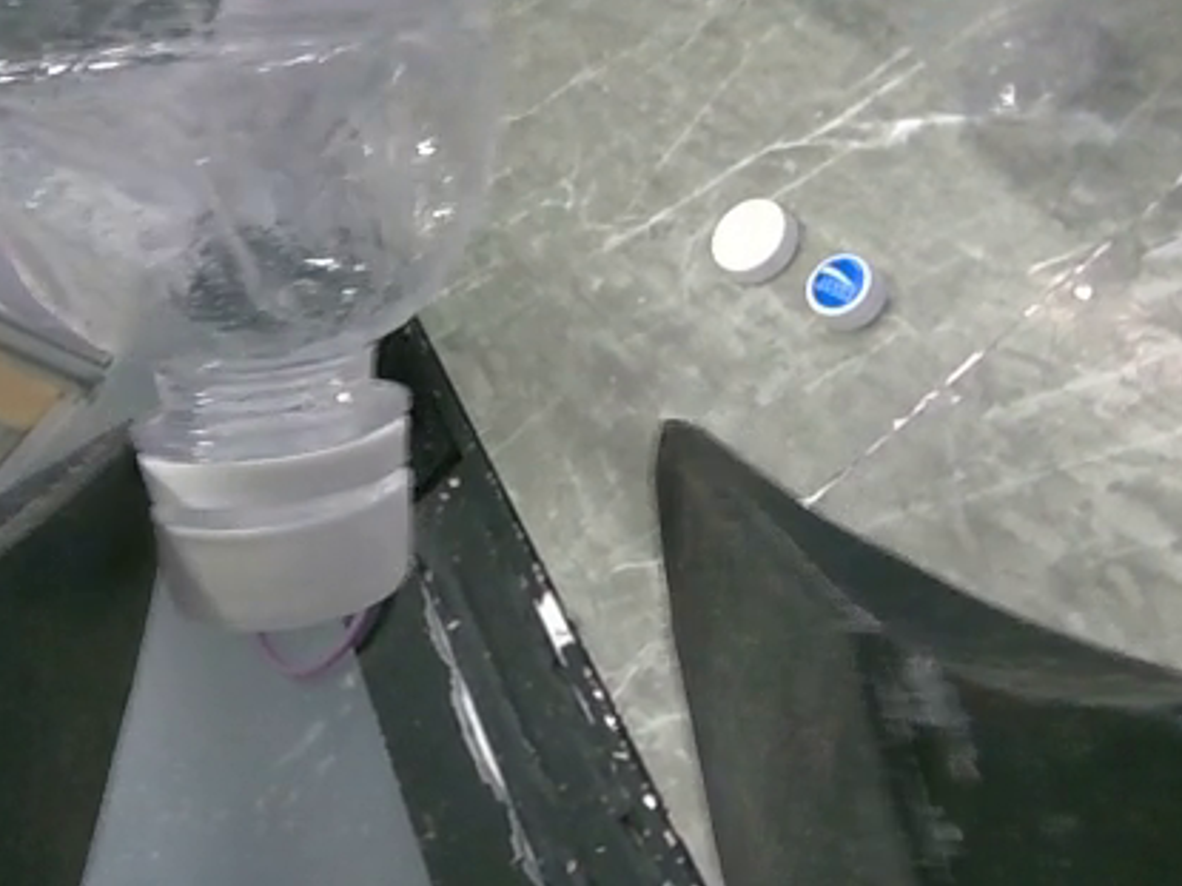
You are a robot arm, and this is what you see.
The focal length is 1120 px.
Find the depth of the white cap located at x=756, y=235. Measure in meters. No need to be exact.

0.53 meters

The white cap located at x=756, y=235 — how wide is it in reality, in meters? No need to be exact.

0.04 meters

